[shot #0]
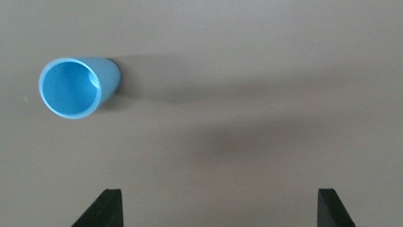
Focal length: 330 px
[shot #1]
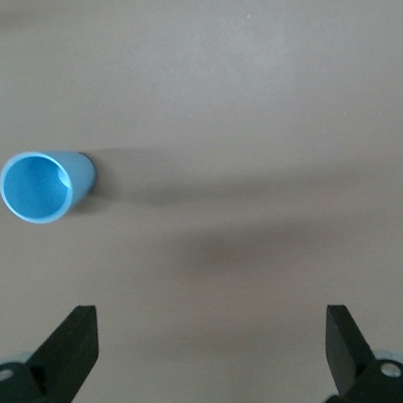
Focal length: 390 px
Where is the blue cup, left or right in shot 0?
left
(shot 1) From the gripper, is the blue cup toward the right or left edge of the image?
left
